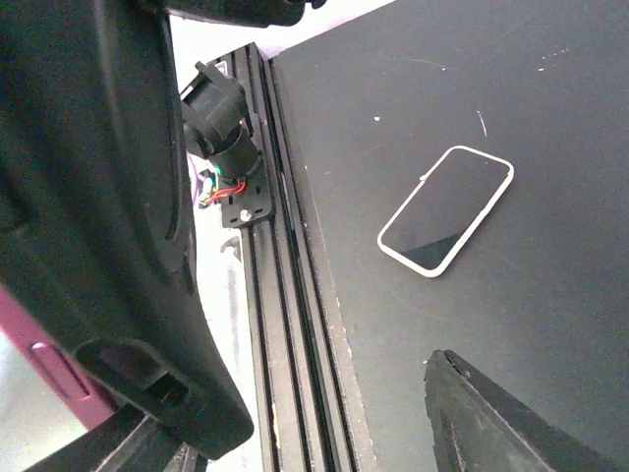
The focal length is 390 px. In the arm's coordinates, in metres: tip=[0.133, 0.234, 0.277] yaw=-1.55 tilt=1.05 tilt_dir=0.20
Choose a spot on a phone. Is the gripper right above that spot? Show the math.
Phone: at (455, 196)
Spot straight below the gripper: (421, 447)
Error right in the picture ~ 0.070 m
Error up in the picture ~ 0.235 m
Picture right, in the arm's axes = (cos(yaw), sin(yaw)) = (cos(-1.55), sin(-1.55)) = (0.021, -1.000)
Picture up, in the arm's axes = (-sin(yaw), cos(yaw)) = (1.000, 0.021)
Move = error right * picture right + error up * picture up = 0.070 * (0.021, -1.000) + 0.235 * (1.000, 0.021) = (0.236, -0.065) m
Target = tip + move = (0.133, 0.234) + (0.236, -0.065) = (0.369, 0.169) m
Length of the move = sqrt(0.236**2 + (-0.065)**2) = 0.245 m
Lined up (within 0.02 m)? 0.245 >= 0.02, so no
